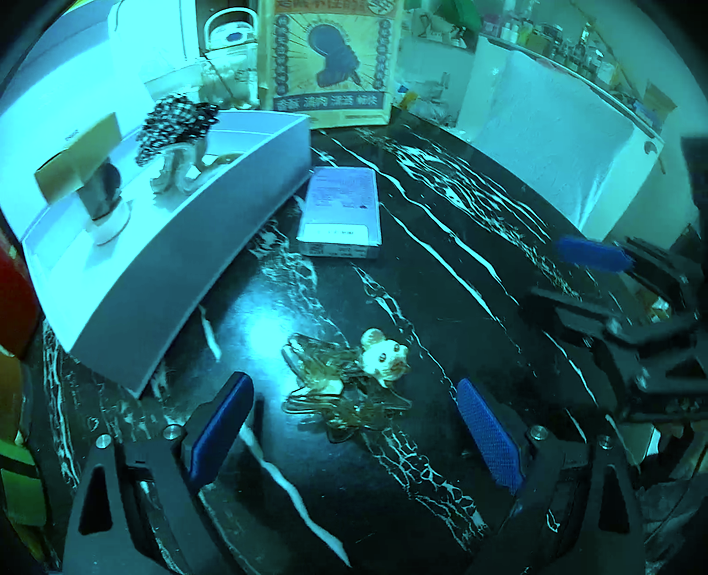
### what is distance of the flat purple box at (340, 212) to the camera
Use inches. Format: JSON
{"value_in": 6.8}

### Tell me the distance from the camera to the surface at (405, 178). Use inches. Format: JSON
{"value_in": 9.1}

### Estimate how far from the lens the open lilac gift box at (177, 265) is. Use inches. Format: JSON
{"value_in": 4.8}

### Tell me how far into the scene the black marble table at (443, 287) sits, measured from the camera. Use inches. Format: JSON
{"value_in": 6.5}

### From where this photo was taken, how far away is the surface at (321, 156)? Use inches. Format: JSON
{"value_in": 9.6}

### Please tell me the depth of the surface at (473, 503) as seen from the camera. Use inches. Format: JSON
{"value_in": 3.8}

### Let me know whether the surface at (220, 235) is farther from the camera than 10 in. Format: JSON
{"value": false}

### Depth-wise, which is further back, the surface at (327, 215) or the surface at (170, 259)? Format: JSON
{"value": "surface at (327, 215)"}

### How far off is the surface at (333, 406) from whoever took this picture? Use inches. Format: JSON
{"value_in": 4.0}

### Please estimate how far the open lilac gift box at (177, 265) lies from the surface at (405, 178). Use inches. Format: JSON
{"value_in": 7.9}

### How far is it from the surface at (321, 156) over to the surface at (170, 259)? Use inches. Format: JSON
{"value_in": 7.4}

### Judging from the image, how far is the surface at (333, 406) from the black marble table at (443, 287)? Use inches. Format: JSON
{"value_in": 4.1}

